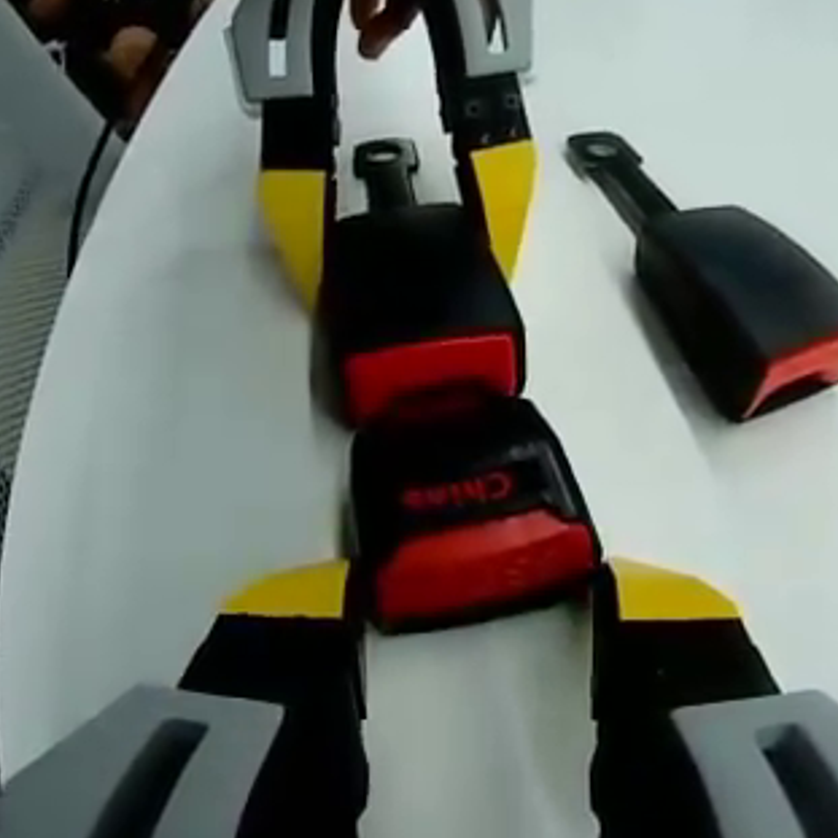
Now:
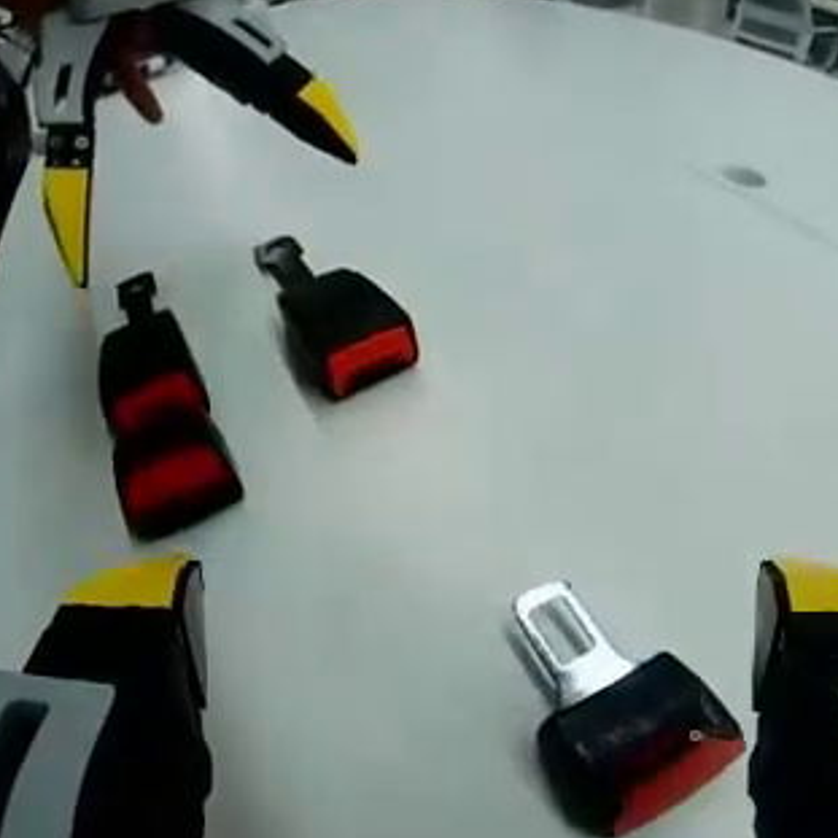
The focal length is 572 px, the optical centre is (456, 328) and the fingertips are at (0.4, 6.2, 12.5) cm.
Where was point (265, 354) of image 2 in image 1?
[608, 309]
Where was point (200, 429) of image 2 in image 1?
[527, 433]
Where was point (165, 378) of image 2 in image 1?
[472, 336]
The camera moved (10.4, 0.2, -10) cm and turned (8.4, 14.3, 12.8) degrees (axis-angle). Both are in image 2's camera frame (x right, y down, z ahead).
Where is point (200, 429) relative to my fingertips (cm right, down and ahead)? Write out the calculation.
Same point in image 1: (527, 433)
Lens distortion: too large to triangulate
Depth by eye ≈ 21.5 cm
Right of the camera ≈ -10.5 cm
Down from the camera ≈ 4.2 cm
Offset = (right, down, depth) − fingertips = (-10.5, 4.2, 21.5) − (0.4, 6.2, 12.5) = (-10.9, -2.0, 9.0) cm
Between the fingers? no
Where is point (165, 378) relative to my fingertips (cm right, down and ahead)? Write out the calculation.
Same point in image 1: (472, 336)
Lens distortion: too large to triangulate
Depth by eye ≈ 23.4 cm
Right of the camera ≈ -13.1 cm
Down from the camera ≈ 2.3 cm
Offset = (right, down, depth) − fingertips = (-13.1, 2.3, 23.4) − (0.4, 6.2, 12.5) = (-13.5, -3.9, 10.9) cm
Between the fingers? no
